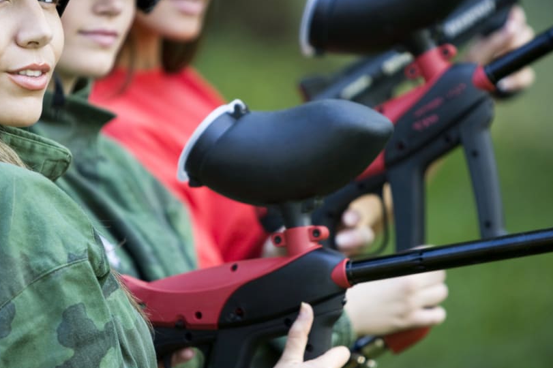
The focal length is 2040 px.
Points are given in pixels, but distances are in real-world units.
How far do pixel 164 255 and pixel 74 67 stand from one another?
493 mm

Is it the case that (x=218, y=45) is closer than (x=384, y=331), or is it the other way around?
(x=384, y=331)

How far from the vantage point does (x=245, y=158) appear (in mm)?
3808

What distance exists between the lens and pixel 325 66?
54.6 ft

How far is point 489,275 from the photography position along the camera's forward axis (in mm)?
11475

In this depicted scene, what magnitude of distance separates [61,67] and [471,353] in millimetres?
5740

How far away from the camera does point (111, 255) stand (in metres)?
4.36

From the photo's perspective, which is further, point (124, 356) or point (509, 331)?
point (509, 331)

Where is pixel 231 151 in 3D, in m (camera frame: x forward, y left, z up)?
(3.82, 0.08, 0.06)

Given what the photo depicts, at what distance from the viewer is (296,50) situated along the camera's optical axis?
54.9ft

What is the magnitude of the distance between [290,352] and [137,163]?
159cm

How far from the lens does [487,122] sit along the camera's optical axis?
523cm

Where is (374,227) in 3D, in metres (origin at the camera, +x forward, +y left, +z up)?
(6.35, -0.30, -0.14)

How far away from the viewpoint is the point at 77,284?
9.82ft

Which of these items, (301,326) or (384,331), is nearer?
(301,326)

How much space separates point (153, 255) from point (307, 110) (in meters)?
1.08

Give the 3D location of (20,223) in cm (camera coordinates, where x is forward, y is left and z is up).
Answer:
(294, 37, -6)

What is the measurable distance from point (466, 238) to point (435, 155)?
6886 mm

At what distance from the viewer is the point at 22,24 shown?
335 centimetres

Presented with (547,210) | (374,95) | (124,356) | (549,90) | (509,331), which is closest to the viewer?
(124,356)

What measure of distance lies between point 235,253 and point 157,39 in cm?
102

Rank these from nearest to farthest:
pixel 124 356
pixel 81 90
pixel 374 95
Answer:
pixel 124 356 < pixel 81 90 < pixel 374 95

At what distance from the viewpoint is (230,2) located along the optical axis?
16.9m
